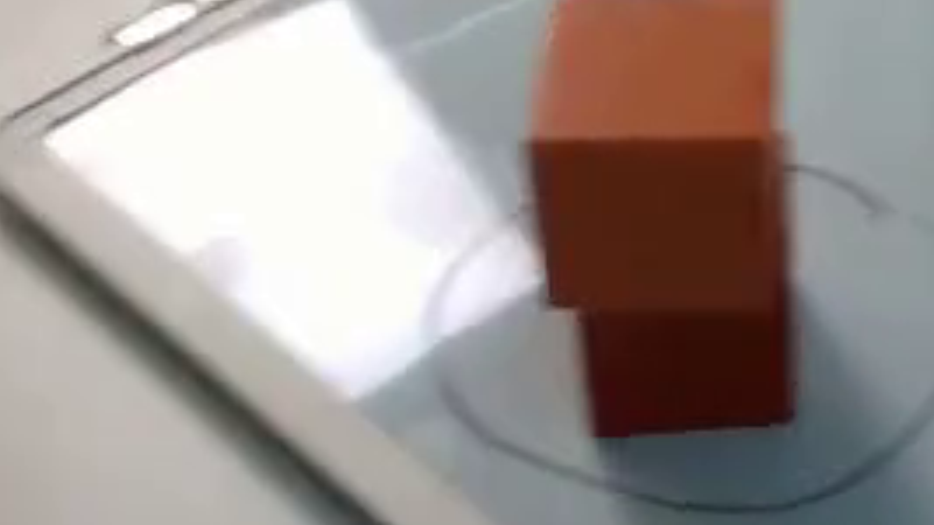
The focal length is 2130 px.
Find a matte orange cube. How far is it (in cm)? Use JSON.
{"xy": [659, 152], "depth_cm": 43.5}
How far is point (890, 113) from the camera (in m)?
0.590
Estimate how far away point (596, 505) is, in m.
0.503
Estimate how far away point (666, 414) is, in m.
0.508
